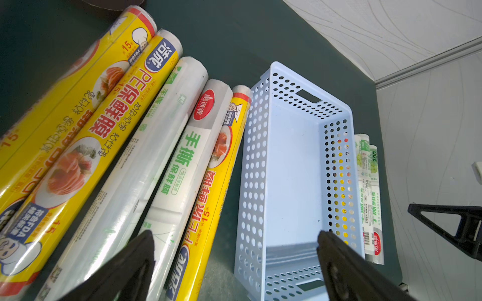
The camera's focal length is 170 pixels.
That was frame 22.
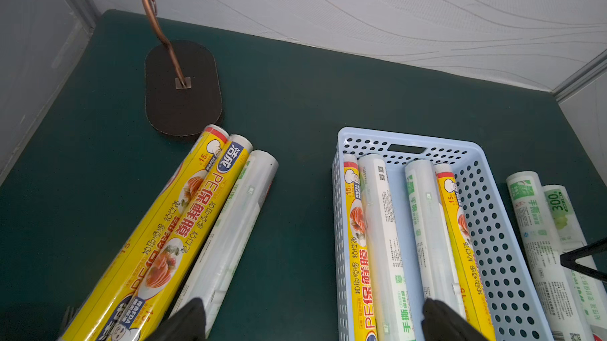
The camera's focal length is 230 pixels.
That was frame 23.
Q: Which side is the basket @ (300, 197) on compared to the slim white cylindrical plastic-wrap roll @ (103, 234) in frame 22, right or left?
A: right
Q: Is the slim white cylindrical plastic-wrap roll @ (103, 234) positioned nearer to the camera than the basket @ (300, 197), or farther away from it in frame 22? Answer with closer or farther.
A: closer
